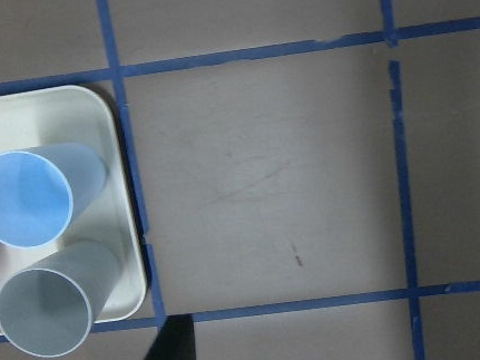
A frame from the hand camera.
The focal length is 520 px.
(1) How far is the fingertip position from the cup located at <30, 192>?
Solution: 0.376 metres
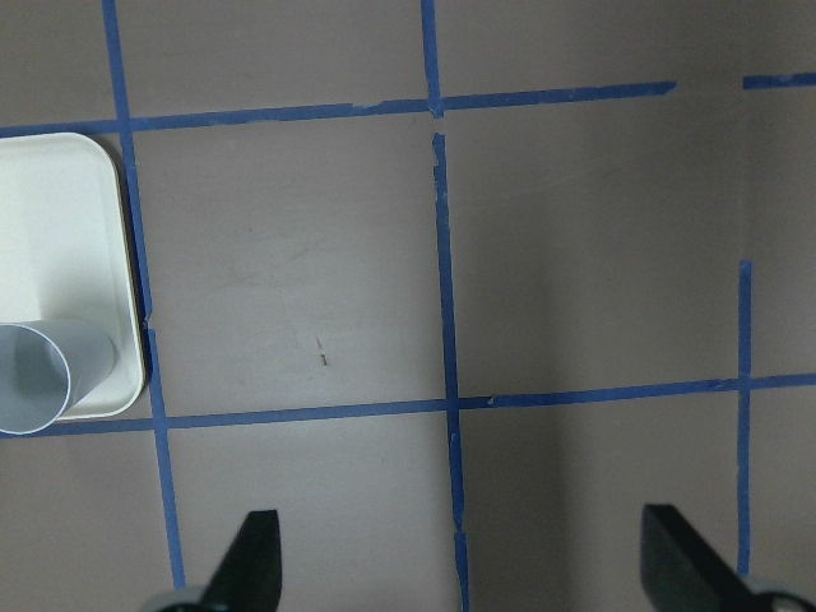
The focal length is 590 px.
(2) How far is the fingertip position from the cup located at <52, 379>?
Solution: 0.422 metres
